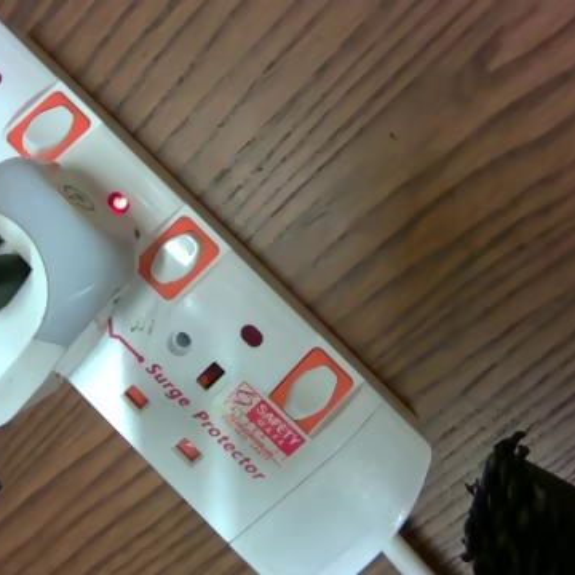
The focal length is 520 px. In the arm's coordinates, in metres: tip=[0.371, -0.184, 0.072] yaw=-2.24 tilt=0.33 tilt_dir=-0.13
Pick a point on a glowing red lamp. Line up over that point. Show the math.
Glowing red lamp: pixel (117, 203)
Spot straight below the gripper: (264, 379)
Offset right in the picture ≈ -0.044 m
Offset up in the picture ≈ 0.049 m
Picture right, in the arm's axes = (cos(yaw), sin(yaw)) = (cos(-2.24), sin(-2.24)) = (-0.620, -0.784)
Picture up, in the arm's axes = (-sin(yaw), cos(yaw)) = (0.784, -0.620)
Move = offset right × picture right + offset up × picture up = -0.044 × (-0.620, -0.784) + 0.049 × (0.784, -0.620) = (0.066, 0.004) m
New position = tip + move = (0.371, -0.184) + (0.066, 0.004) = (0.437, -0.180) m
Distance to move = √(0.066² + 0.004²) = 0.066 m
Lined up before the move (within 0.02 m)? 0.066 ≥ 0.02, so no
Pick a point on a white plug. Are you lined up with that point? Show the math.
White plug: pixel (0, 318)
Spot straight below the gripper: (264, 379)
Offset right in the picture ≈ -0.060 m
Offset up in the picture ≈ 0.021 m
Picture right, in the arm's axes = (cos(yaw), sin(yaw)) = (cos(-2.24), sin(-2.24)) = (-0.620, -0.784)
Picture up, in the arm's axes = (-sin(yaw), cos(yaw)) = (0.784, -0.620)
Move = offset right × picture right + offset up × picture up = -0.060 × (-0.620, -0.784) + 0.021 × (0.784, -0.620) = (0.054, 0.034) m
New position = tip + move = (0.371, -0.184) + (0.054, 0.034) = (0.425, -0.150) m
Distance to move = √(0.054² + 0.034²) = 0.064 m
Lined up (within 0.02 m)? 0.064 ≥ 0.02, so no
